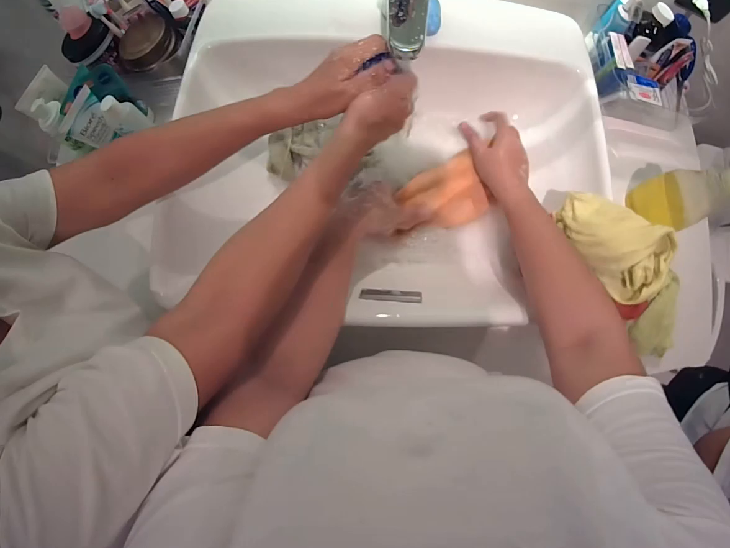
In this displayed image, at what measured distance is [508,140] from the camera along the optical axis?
0.453 meters

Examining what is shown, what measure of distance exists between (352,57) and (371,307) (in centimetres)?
26.6

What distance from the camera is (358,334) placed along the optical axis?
586mm

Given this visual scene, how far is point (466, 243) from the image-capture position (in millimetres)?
516

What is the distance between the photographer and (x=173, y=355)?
0.231m

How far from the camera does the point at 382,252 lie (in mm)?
517

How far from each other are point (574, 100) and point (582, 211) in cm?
18.7

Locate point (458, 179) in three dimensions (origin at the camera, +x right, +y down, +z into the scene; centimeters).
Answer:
(12.4, -12.6, 48.8)

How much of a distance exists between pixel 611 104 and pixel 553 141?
0.500 ft

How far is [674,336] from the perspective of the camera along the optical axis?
0.890 metres

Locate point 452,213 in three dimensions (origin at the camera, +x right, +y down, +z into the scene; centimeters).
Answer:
(11.9, -8.2, 50.6)

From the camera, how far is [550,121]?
47.1cm

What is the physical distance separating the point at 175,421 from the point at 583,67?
24.28 inches

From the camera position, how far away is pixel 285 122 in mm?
364

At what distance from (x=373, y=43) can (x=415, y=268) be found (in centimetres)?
28.5

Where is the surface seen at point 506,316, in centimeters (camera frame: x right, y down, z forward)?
(15.9, 5.1, 41.1)

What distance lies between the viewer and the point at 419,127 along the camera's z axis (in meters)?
0.544

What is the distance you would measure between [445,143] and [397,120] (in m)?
0.207
